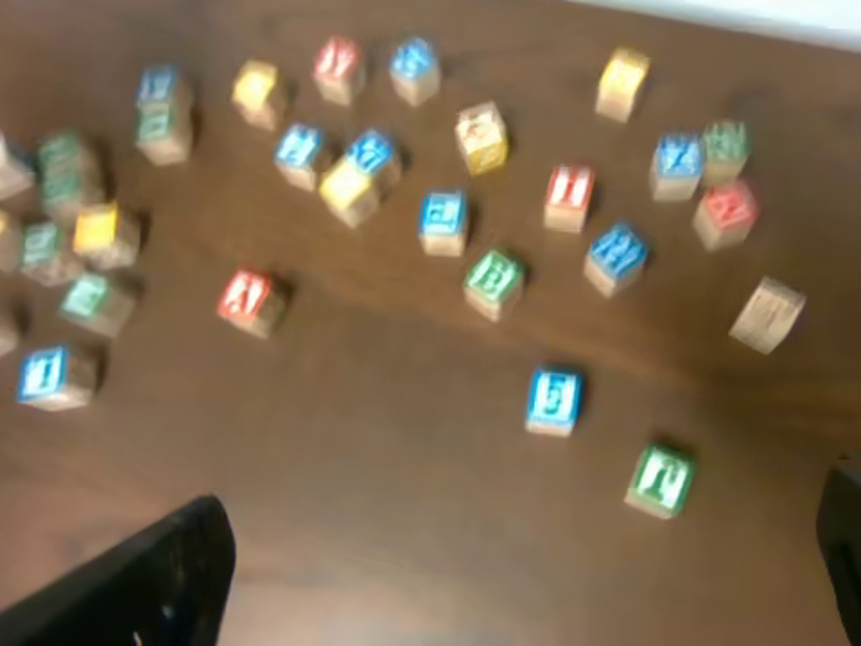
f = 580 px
Does the yellow cube at (483, 142) have a width above 6 centimetres? (Y/N)
N

relative to the yellow cube at (483, 142), is the blue block at (617, 252) left or right in the picture?
right

As the frame is displayed, does the yellow cube at (483, 142) sit down or up from the blue block at (617, 252)?
up

Please state how far the red-edged block at (571, 185) has to travel left/right, up/down and forward/back, in directions relative to the camera, to get to the yellow cube at (483, 142). I need it in cm.
left by 6.5 centimetres, up by 3.8 centimetres, forward by 2.1 centimetres

